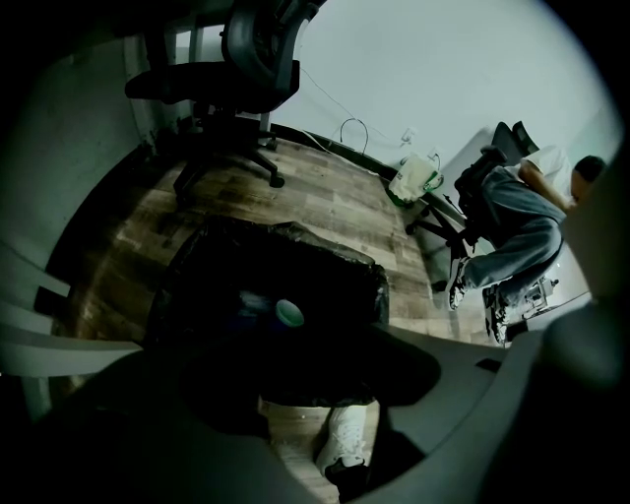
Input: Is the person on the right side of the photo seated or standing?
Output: The person on the right side of the photo is seated.
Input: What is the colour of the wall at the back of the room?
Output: The wall at the back of the room is a pale white.
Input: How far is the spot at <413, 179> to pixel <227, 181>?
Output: approximately 102.4 cm
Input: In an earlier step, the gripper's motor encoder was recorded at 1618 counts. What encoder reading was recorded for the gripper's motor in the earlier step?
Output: The recorded encoder reading was 1618 counts.
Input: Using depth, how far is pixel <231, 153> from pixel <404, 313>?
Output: approximately 117.5 cm
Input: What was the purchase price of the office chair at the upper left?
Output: The photo cannot show its price.
